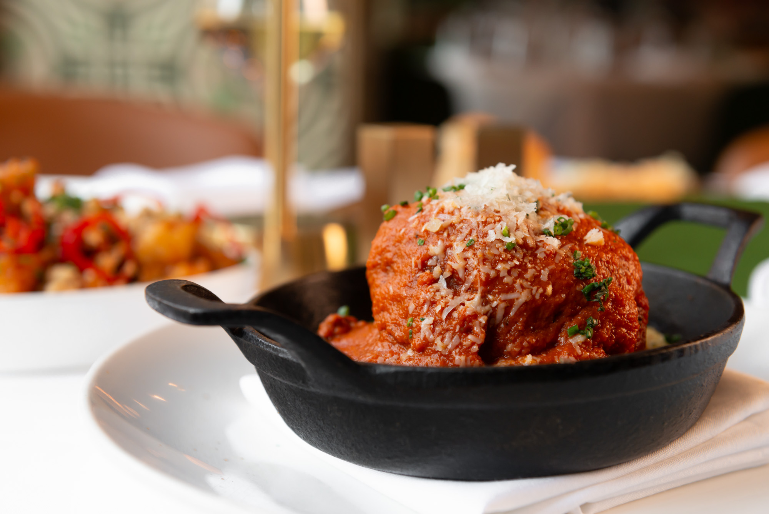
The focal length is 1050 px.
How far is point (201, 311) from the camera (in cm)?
29.4
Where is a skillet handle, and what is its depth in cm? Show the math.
Location: (264, 322)
Edges: (150, 284), (363, 378)
Apparent size = sqrt((363 - 150)^2 + (378 - 284)^2) = 233 px
Actual size: about 6.7 cm
Distance = focal length * actual size / apparent size = 1050 * 6.7 / 233 = 30.2 cm
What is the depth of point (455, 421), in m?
0.312
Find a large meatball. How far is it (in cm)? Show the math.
Location: (496, 280)
Edges: (321, 324), (640, 273)
Apparent size = sqrt((640 - 321)^2 + (324 - 273)^2) = 323 px
Actual size: about 11.1 cm
Distance = focal length * actual size / apparent size = 1050 * 11.1 / 323 = 36.1 cm
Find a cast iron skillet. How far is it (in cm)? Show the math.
Location: (487, 397)
Edges: (155, 309), (723, 365)
Apparent size = sqrt((723 - 155)^2 + (365 - 309)^2) = 571 px
Actual size: about 17.4 cm
Distance = focal length * actual size / apparent size = 1050 * 17.4 / 571 = 32.0 cm
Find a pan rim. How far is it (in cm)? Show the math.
Location: (552, 369)
Edges: (263, 342), (736, 327)
Apparent size = sqrt((736 - 263)^2 + (342 - 327)^2) = 473 px
Actual size: about 13.8 cm
Distance = focal length * actual size / apparent size = 1050 * 13.8 / 473 = 30.6 cm
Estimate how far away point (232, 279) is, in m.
0.490
